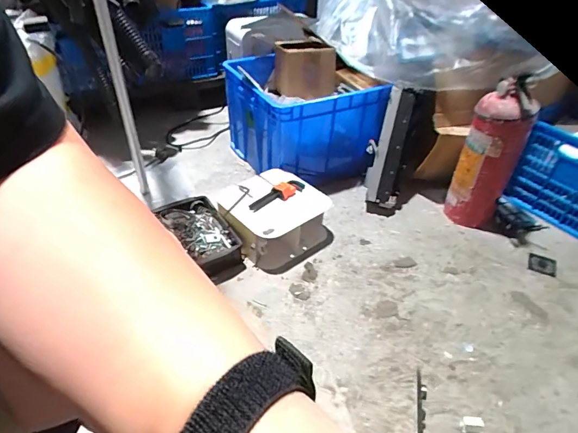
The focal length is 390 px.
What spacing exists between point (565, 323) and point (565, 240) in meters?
0.301

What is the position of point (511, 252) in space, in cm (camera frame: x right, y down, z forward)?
(59.1, 9.6, 103.6)

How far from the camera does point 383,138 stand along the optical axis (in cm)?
117.6

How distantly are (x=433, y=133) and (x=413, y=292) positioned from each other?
46.7cm

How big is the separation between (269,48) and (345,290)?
84.4 cm

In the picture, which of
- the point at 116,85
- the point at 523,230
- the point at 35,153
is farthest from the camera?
the point at 523,230

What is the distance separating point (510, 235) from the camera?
1.109 m

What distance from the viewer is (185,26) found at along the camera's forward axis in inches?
58.41

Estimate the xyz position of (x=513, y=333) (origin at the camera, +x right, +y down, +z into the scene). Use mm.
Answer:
(492, 257, 852)

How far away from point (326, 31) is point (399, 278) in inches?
34.02

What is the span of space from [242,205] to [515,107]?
69.0cm

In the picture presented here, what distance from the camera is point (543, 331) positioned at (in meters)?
0.856

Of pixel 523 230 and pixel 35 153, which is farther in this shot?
pixel 523 230

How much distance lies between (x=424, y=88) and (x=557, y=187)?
46.7 cm

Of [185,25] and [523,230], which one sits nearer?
[523,230]

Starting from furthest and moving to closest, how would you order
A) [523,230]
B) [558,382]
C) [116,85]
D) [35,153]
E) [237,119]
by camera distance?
[237,119] → [523,230] → [116,85] → [558,382] → [35,153]

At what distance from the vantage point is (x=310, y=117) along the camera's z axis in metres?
1.089

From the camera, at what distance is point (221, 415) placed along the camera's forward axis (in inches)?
5.46

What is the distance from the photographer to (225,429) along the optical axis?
136mm

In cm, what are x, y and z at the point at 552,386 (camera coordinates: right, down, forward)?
(51.4, 33.3, 76.1)

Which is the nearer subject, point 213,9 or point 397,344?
point 397,344

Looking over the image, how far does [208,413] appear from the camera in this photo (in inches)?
5.46

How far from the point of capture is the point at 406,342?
2.712ft
